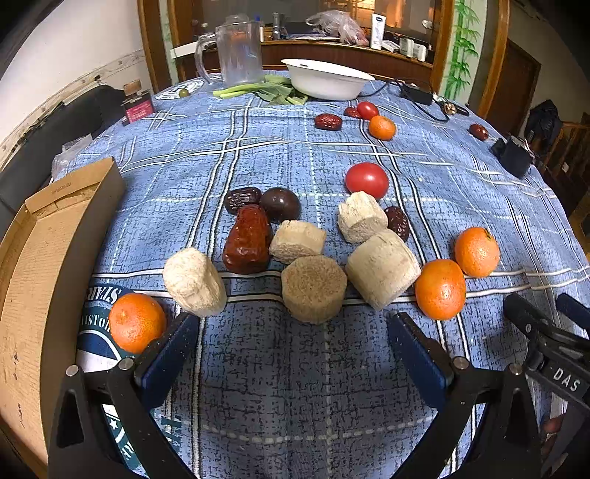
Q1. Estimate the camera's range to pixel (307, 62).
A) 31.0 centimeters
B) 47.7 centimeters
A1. A) 31.0 centimeters

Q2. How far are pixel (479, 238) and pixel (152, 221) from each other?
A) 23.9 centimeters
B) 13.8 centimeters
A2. A) 23.9 centimeters

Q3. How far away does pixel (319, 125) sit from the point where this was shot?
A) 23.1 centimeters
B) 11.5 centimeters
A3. A) 23.1 centimeters

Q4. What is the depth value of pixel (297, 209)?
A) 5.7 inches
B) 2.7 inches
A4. A) 5.7 inches

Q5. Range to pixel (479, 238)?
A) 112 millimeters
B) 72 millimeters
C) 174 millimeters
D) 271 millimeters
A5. A) 112 millimeters

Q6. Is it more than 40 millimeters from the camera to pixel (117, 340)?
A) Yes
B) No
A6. A) Yes

